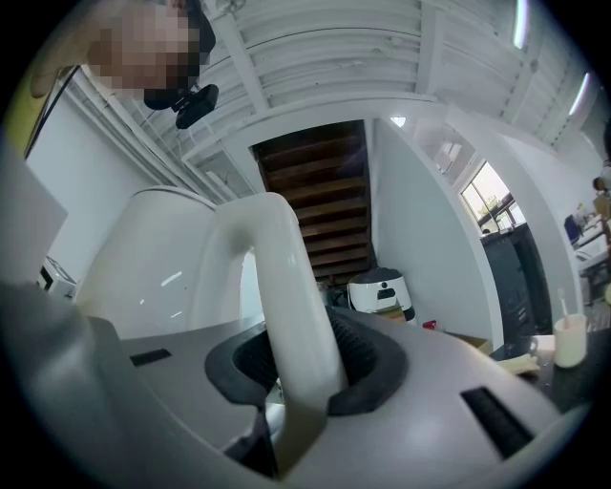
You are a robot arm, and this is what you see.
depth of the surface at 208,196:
1.87 m
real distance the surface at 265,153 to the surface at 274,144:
0.16 m
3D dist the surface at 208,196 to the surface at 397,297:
2.67 m
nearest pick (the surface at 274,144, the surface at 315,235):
the surface at 274,144
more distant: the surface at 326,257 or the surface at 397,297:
the surface at 326,257
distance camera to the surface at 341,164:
1.58 m
